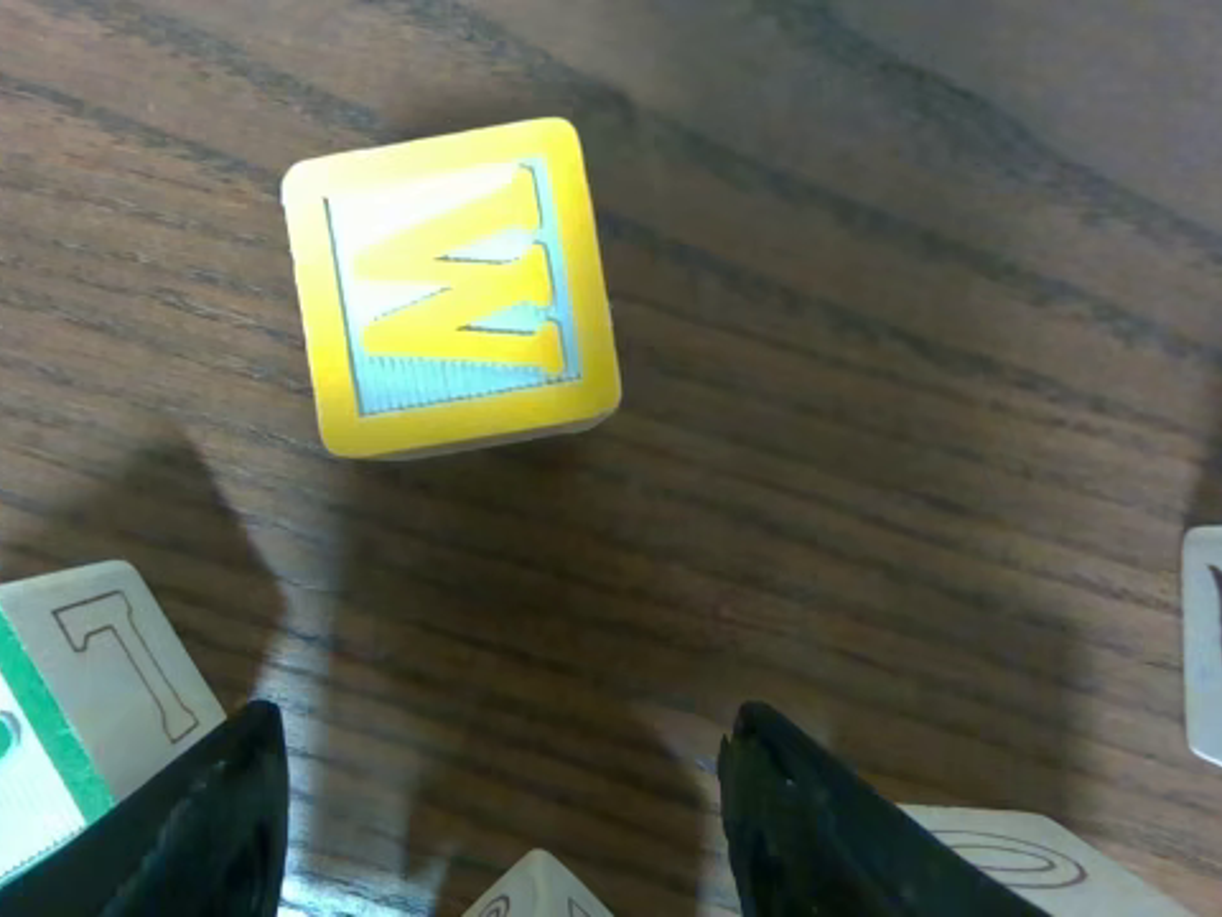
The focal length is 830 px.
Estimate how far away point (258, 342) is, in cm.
11.2
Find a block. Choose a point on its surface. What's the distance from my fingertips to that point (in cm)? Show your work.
Where the fingertips would meet: pixel (489, 752), depth ≈ 9.5 cm
Block: pixel (449, 276), depth ≈ 8.1 cm
Ahead = object depth − fingertip depth = 8.1 − 9.5 = -1.4 cm
Right of the fingertips ≈ -0.4 cm
Down from the fingertips ≈ -5.2 cm
Total distance = √(ahead² + right² + down²) = √((-1.4)² + (-0.4)² + (-5.2)²) = 5.4 cm
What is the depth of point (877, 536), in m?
0.109
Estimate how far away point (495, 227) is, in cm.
8.1
